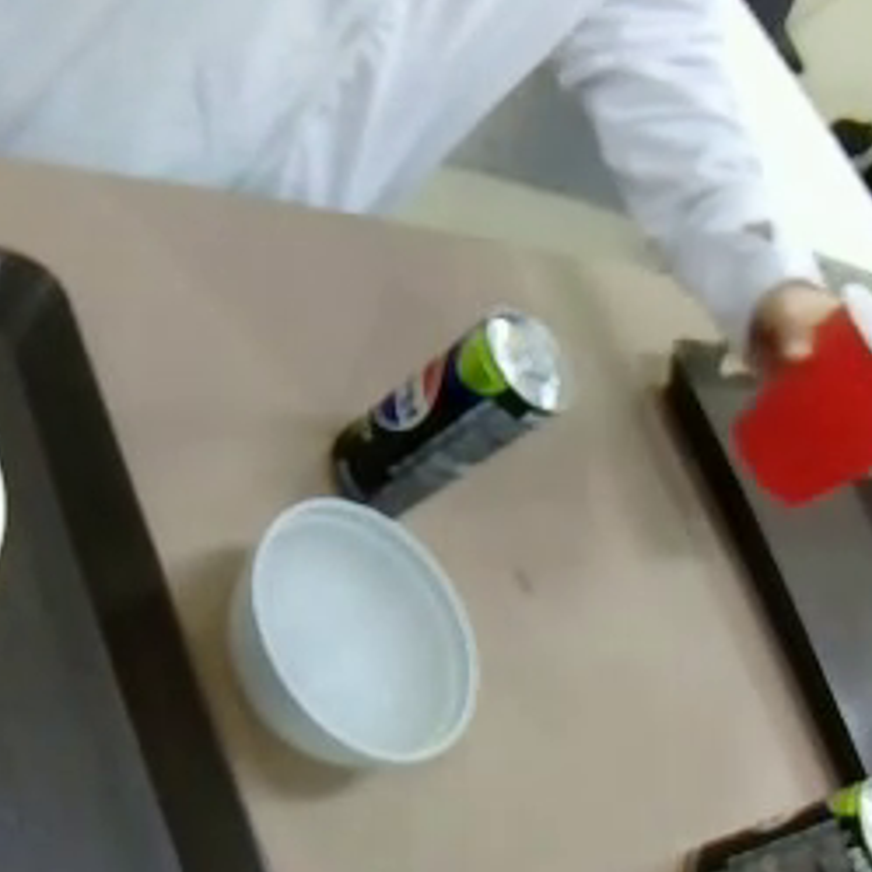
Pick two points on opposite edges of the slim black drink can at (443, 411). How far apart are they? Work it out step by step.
Physical size ≈ 4.7 cm
Endpoints: (420, 376), (479, 463)
Size in pixels = √((479 - 420)² + (463 - 376)²) = 105 px
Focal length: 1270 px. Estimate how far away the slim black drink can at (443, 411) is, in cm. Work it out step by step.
Depth = focal length × physical size / size in pixels = 1270 × 4.7 / 105 = 56.8 cm
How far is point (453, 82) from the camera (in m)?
0.678
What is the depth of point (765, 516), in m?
0.874
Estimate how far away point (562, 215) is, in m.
2.841
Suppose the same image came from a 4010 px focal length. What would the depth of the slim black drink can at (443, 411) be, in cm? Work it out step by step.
Depth = focal length × physical size / size in pixels = 4010 × 4.7 / 105 = 179.5 cm
